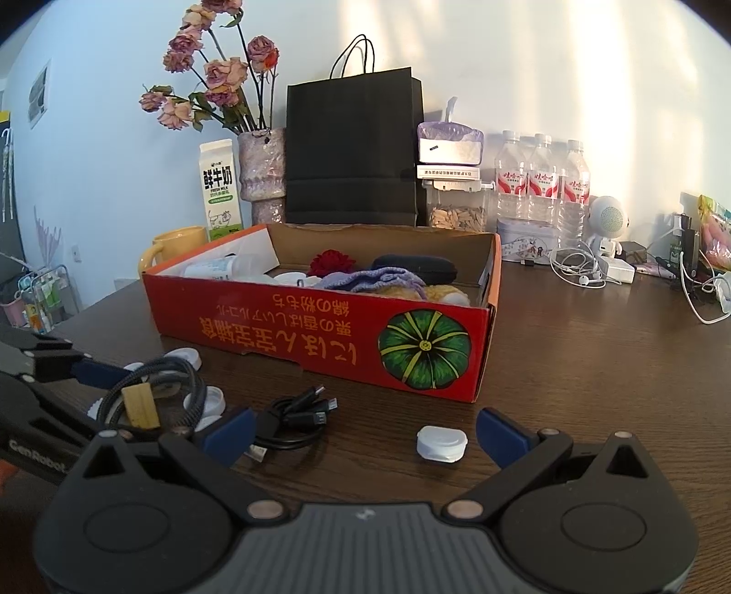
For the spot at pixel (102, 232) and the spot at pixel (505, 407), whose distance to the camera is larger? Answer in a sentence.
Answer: The spot at pixel (102, 232) is further away.
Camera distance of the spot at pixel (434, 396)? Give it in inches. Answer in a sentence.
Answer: The spot at pixel (434, 396) sits about 9.1 inches away.
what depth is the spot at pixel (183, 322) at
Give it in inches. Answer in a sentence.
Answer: I'd say 11.7 inches.
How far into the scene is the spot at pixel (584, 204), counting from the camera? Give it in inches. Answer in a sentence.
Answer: It's about 19.9 inches away.
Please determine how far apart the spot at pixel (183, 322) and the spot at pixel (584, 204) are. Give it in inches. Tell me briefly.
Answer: About 25.9 inches apart.
